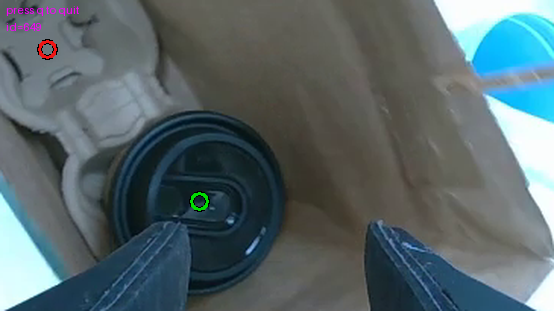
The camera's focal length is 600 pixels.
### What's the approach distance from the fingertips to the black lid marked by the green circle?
approximately 7.8 cm

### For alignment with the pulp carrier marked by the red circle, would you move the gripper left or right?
left

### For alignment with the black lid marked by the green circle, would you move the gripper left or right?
left

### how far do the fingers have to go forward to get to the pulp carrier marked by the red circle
approximately 20.4 cm

